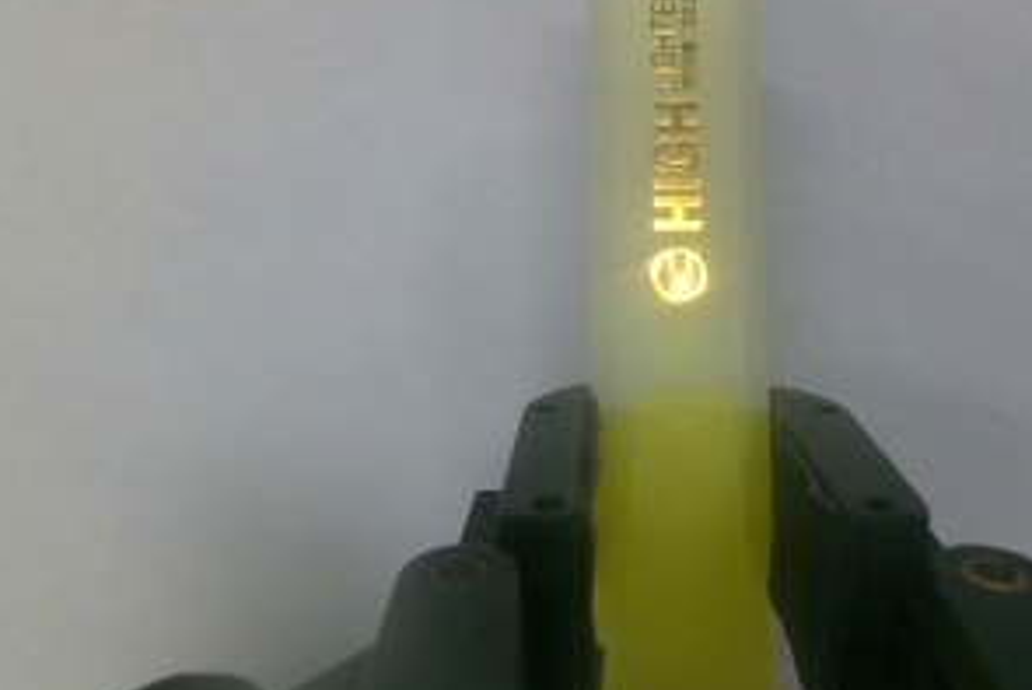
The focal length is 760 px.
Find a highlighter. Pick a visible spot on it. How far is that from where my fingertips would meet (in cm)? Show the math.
Where the fingertips would meet: at (671, 446), depth ≈ 11.2 cm
Highlighter: at (680, 334), depth ≈ 8.3 cm
Ahead = object depth - fingertip depth = 8.3 - 11.2 = -2.9 cm
Right of the fingertips ≈ -0.1 cm
Down from the fingertips ≈ -1.4 cm
Straight-line distance = sqrt(ahead^2 + right^2 + down^2) = sqrt((-2.9)^2 + (-0.1)^2 + (-1.4)^2) = 3.2 cm
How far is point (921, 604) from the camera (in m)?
0.067
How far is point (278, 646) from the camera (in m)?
0.124
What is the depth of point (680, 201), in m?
0.085
